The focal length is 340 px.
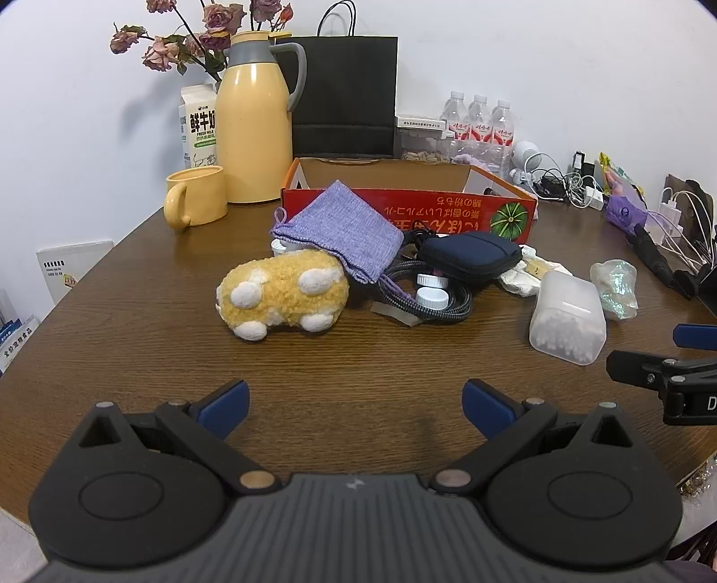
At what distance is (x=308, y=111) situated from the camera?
1.985 feet

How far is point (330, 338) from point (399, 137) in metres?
0.56

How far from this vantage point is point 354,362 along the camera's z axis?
0.24 meters

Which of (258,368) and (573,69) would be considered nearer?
(258,368)

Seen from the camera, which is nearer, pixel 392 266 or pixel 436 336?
pixel 436 336

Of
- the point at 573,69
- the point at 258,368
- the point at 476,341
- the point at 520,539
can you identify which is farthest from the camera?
the point at 573,69

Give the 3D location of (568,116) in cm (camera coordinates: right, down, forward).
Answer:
(59.4, -51.3, 69.6)

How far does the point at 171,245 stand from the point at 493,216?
427 millimetres

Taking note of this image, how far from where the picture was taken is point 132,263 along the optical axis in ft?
1.19

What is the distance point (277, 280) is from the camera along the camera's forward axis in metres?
0.23

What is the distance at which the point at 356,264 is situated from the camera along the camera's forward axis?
248 mm

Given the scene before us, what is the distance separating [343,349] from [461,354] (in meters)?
0.09

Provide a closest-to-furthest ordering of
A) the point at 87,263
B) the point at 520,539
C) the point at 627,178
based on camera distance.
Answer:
the point at 520,539 < the point at 627,178 < the point at 87,263

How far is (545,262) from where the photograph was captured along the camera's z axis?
347mm

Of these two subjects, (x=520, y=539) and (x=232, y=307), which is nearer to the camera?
(x=520, y=539)

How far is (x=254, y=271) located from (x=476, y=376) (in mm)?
177

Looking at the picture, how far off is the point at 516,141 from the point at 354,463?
879 millimetres

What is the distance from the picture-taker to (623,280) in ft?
0.84

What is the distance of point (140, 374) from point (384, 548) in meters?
0.24

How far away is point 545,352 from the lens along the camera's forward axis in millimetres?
242

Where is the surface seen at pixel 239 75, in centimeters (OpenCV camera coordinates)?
(-19.1, -36.6, 43.3)

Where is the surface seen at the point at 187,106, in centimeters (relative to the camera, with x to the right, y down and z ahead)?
(-32.6, -37.0, 50.4)

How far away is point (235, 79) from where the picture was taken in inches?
17.11
